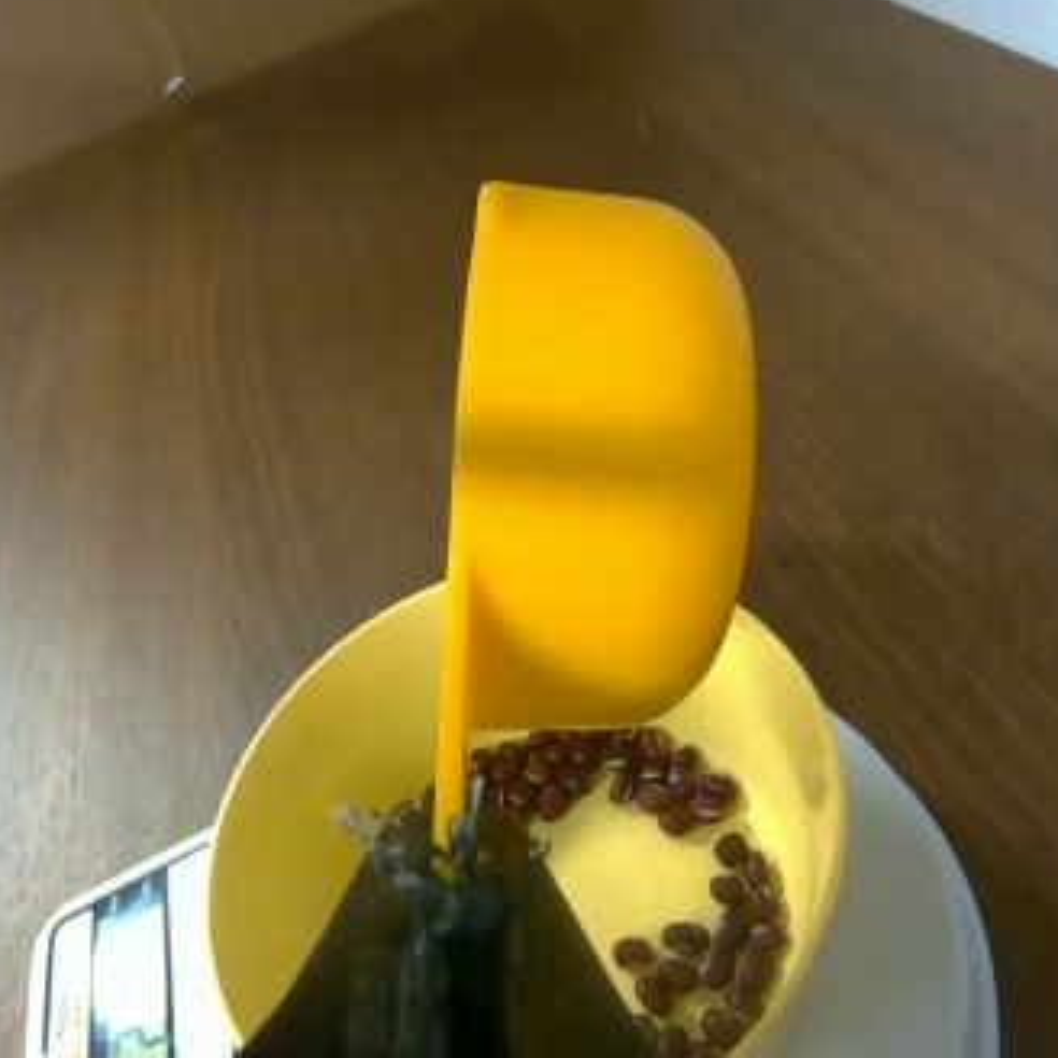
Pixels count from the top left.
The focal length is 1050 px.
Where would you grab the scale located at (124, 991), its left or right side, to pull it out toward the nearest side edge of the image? left
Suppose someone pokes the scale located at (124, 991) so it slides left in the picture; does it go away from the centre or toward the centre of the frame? away from the centre
